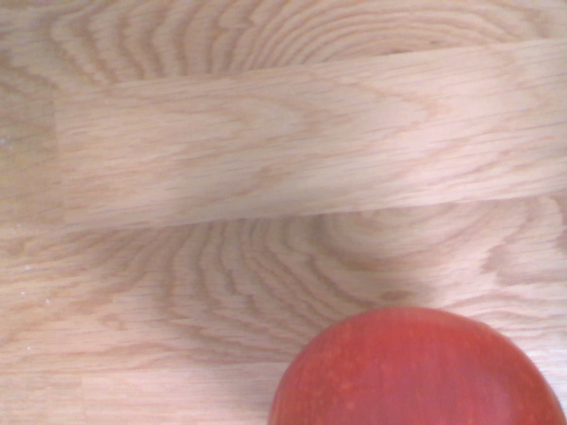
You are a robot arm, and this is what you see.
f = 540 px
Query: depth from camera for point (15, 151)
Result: I'd estimate 19.0 cm.
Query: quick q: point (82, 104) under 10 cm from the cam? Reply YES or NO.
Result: NO
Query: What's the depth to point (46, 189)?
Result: I'd estimate 18.9 cm.
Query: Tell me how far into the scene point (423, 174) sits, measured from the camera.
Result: 18.1 cm, roughly.
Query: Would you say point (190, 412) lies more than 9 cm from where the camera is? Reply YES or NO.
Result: YES
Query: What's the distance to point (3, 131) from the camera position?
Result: I'd estimate 18.9 cm.
